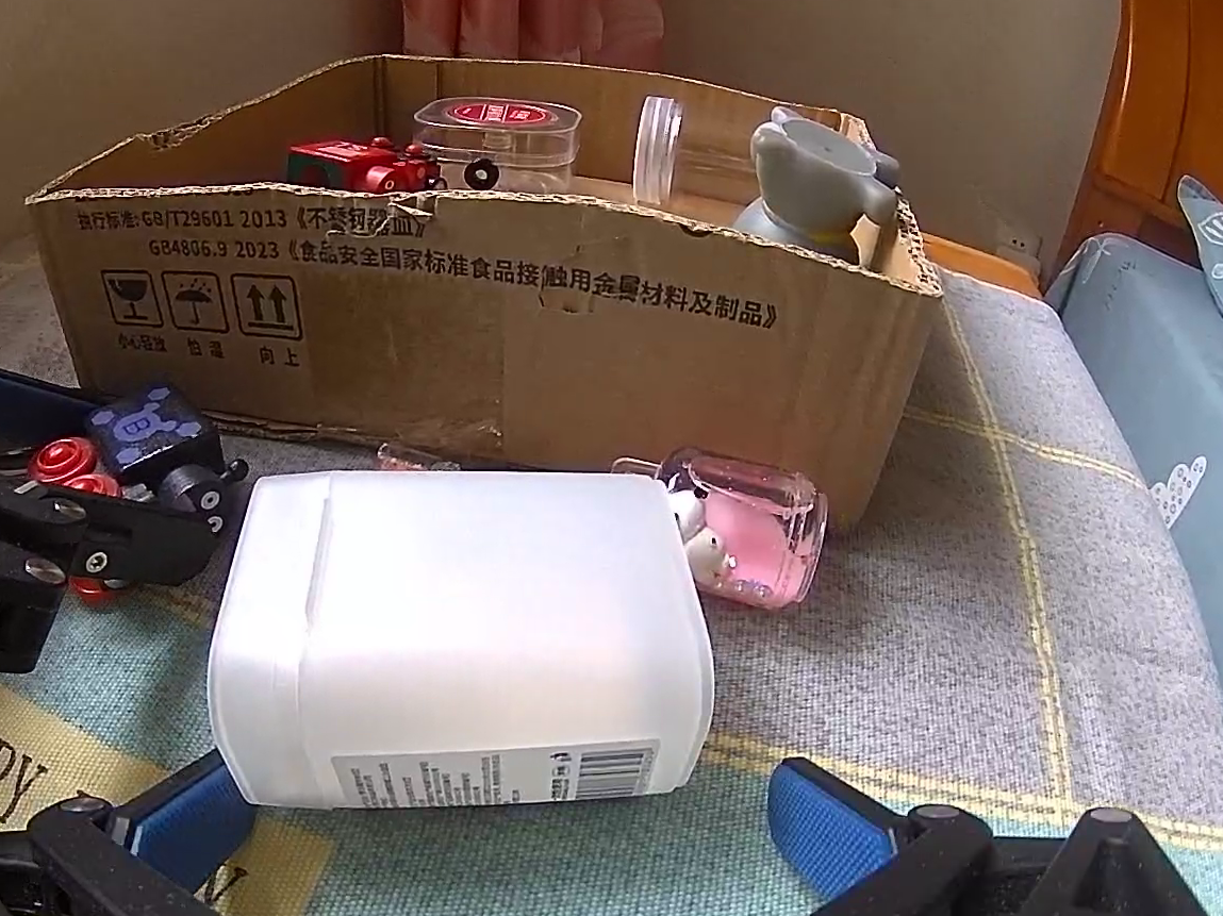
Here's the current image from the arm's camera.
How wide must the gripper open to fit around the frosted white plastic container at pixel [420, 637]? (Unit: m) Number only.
0.081
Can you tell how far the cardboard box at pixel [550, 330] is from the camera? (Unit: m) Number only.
0.179
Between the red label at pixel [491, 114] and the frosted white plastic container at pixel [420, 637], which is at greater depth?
red label
